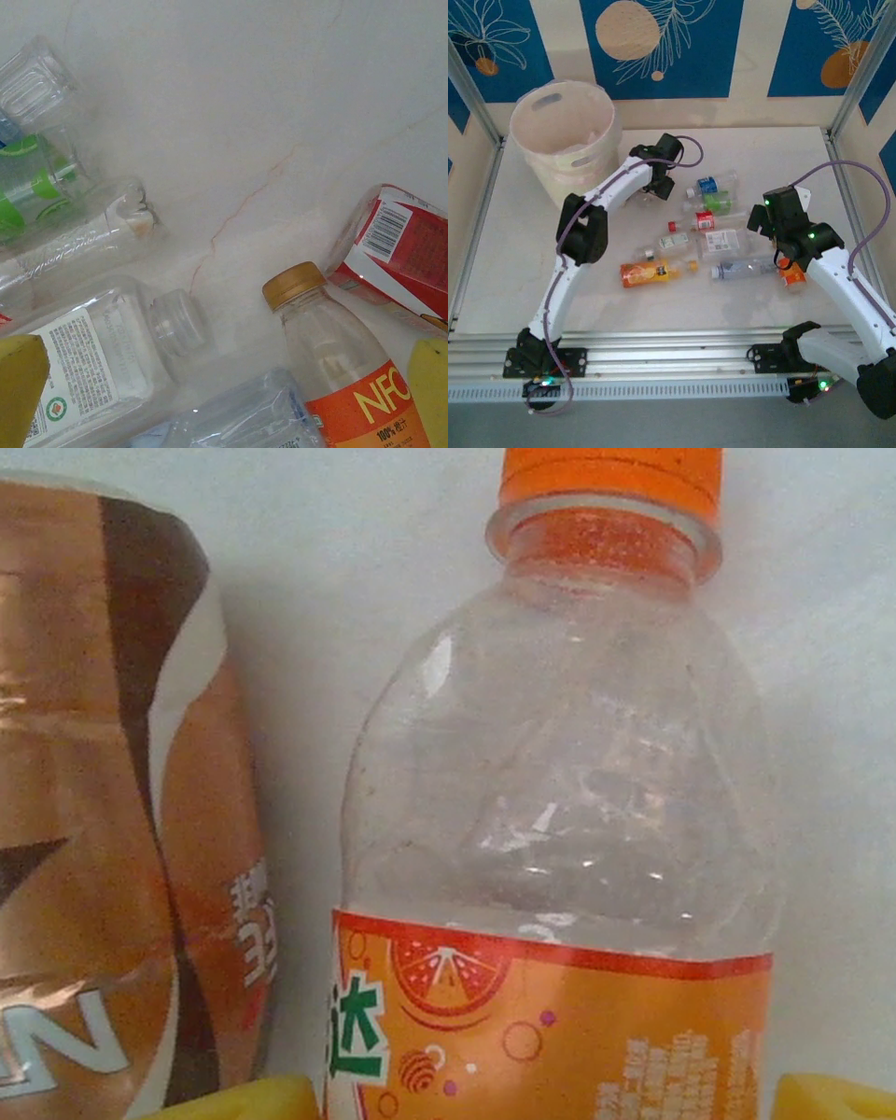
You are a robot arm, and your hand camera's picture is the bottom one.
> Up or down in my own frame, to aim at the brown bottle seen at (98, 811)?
up
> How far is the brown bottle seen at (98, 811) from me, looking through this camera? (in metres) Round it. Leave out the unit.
0.09
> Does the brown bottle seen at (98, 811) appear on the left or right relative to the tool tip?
left
